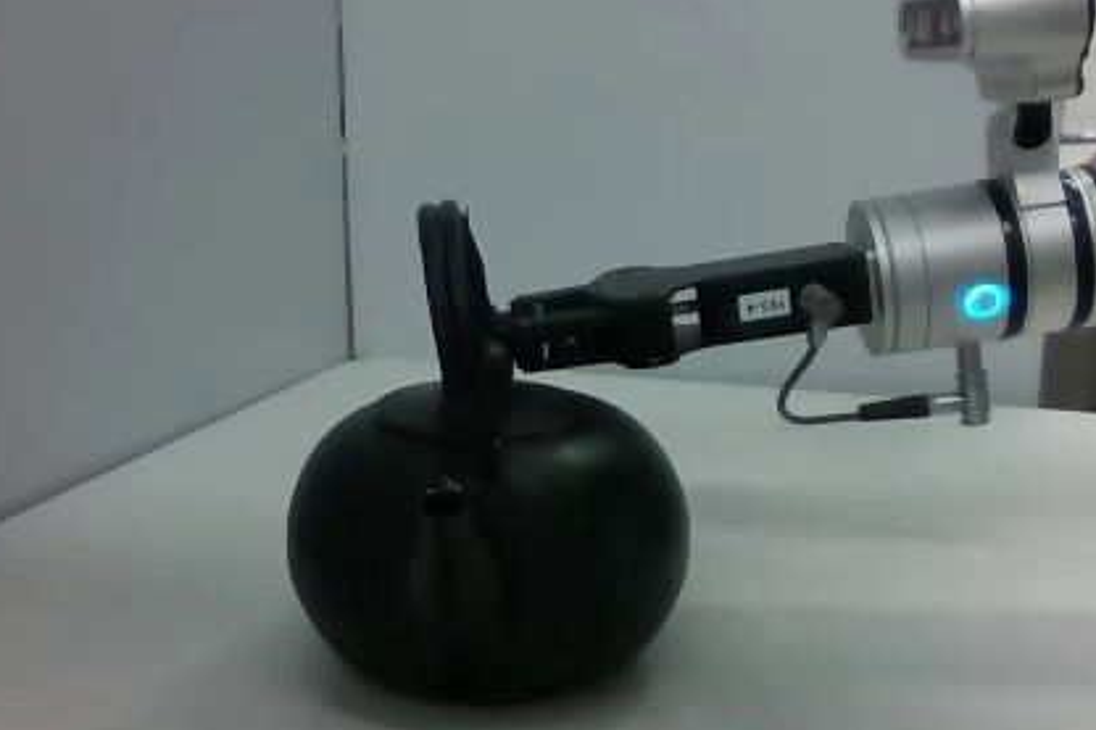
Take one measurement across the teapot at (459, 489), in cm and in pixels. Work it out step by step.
Real size ≈ 11.2 cm
Opposite edges: (309, 616), (575, 393)
Size in pixels = sqrt((575 - 309)^2 + (616 - 393)^2) = 347 px
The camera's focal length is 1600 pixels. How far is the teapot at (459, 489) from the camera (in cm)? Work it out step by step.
Depth = focal length * real size / size in pixels = 1600 * 11.2 / 347 = 51.6 cm
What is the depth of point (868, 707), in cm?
50.2
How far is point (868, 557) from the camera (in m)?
0.633
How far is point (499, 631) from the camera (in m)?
0.480
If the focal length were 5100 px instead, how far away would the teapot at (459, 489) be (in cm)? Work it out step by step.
Depth = focal length * real size / size in pixels = 5100 * 11.2 / 347 = 164.6 cm
